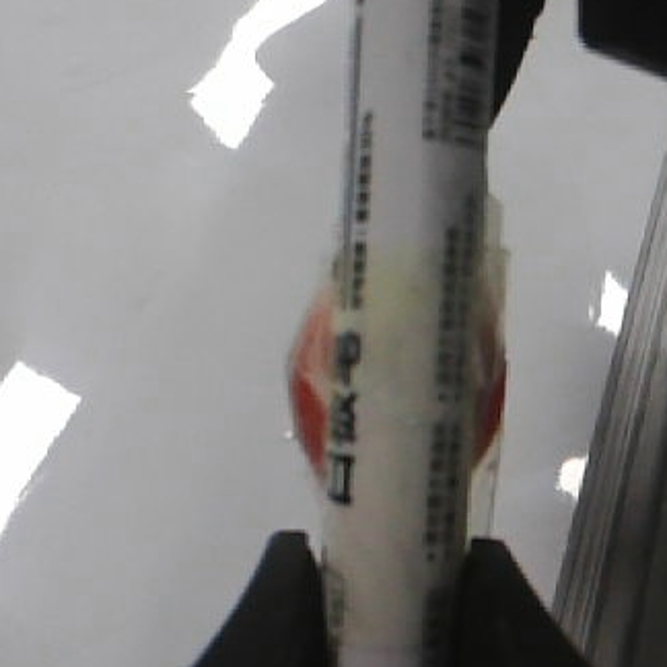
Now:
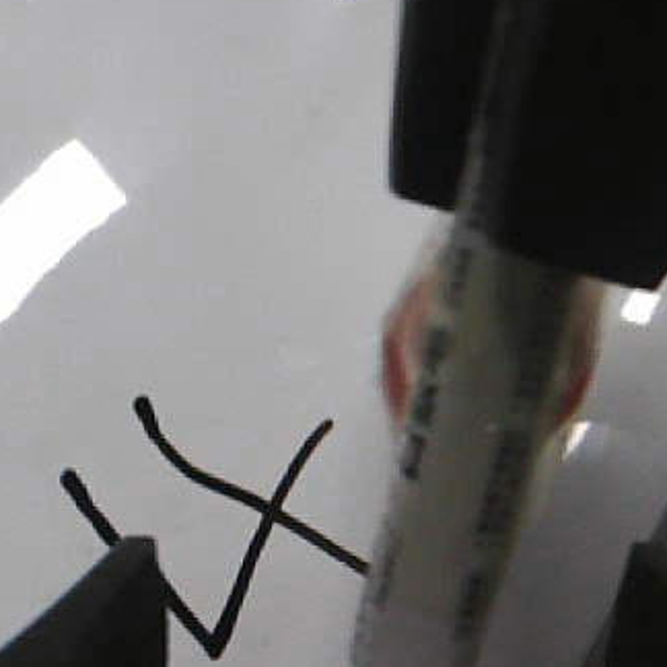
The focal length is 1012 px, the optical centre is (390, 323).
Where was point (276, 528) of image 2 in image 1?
out of view
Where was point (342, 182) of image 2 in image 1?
[181, 363]
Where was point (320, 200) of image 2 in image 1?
[163, 387]
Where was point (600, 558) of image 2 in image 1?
hidden
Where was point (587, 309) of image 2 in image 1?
moved
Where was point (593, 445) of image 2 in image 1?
hidden
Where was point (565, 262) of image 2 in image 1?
moved
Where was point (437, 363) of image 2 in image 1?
moved
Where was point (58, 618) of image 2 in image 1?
on the gripper
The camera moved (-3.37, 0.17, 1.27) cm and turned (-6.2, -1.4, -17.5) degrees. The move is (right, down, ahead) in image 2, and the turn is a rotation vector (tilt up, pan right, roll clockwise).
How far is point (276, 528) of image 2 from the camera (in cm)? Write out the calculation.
In image 1: out of view, so can't triangulate
Estimated depth ≈ 21.0 cm
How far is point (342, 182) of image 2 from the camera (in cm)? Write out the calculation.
In image 1: (181, 363)
Lens distortion: small
Corrected for the turn = (181, 363) rotated by (6.2, 1.4, 17.5) degrees = (220, 194)
Parallax in x = 220 - 342 = -122 px
Pixels from centre = 220 - 390 = -170 px
Depth = (focal length * move right - pixels from centre * move ahead) / parallax = (1012 * (-3.37) - (-170) * 1.27) / (-122) = (-3410.44 - (-215.9)) / (-122) = -3194.54 / (-122) = 26.2 cm
